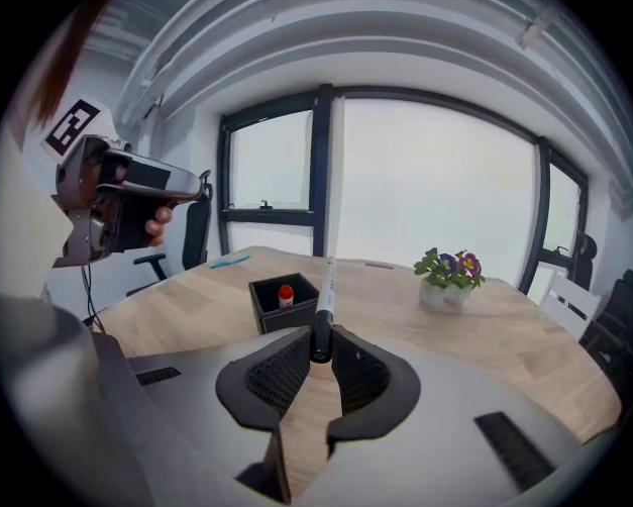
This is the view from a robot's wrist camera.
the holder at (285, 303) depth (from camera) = 17 centimeters
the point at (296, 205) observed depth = 104 centimeters
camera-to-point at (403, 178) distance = 78 centimeters
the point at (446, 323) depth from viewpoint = 27 centimeters
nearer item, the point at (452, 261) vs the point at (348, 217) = the point at (452, 261)
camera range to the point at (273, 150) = 97 centimeters
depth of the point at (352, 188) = 90 centimeters
